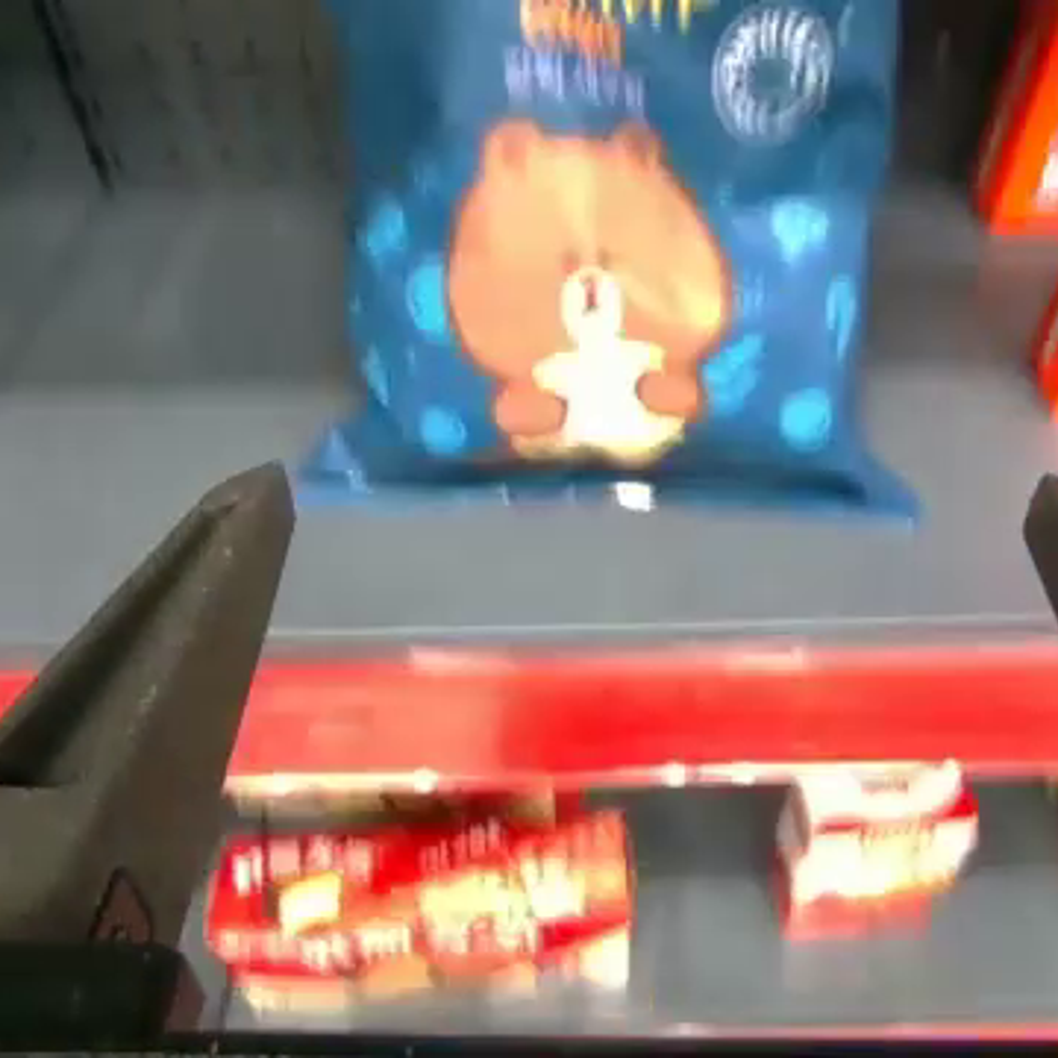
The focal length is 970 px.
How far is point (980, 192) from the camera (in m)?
0.448
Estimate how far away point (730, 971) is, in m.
0.608
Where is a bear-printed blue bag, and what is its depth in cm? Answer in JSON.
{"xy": [624, 148], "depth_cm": 26.3}
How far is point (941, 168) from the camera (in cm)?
47.7
